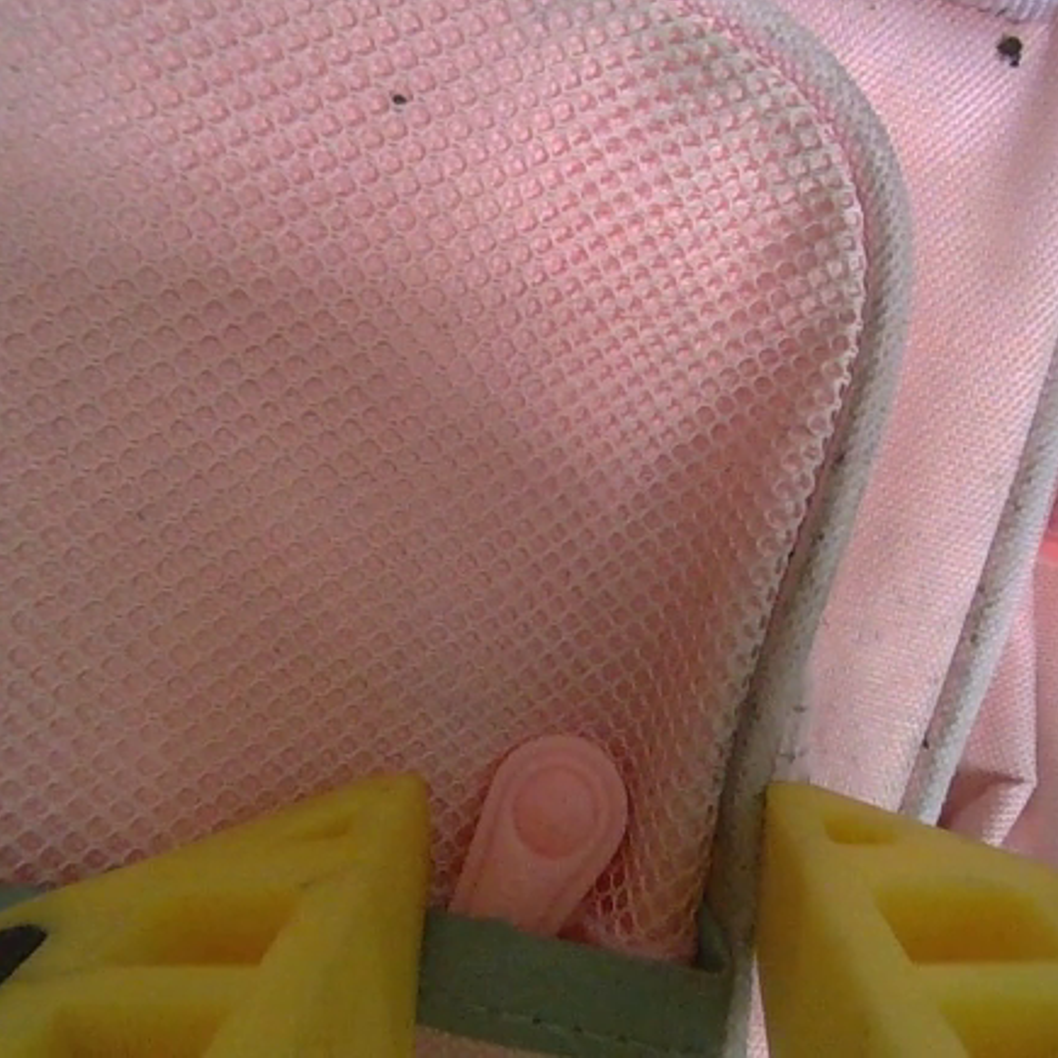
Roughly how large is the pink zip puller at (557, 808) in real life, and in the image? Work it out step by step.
True size ≈ 1.7 cm
Opposite edges: (518, 925), (580, 741)
Size in the image = sqrt((580 - 518)^2 + (925 - 741)^2) = 194 px
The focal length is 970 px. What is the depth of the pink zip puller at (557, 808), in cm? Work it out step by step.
Distance from the camera = focal length * true size / size in the image = 970 * 1.7 / 194 = 8.5 cm
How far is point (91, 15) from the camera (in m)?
0.075
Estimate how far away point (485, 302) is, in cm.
8.4
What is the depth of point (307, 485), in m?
0.082
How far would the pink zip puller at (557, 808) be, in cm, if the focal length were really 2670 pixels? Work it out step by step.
Distance from the camera = focal length * true size / size in the image = 2670 * 1.7 / 194 = 23.4 cm
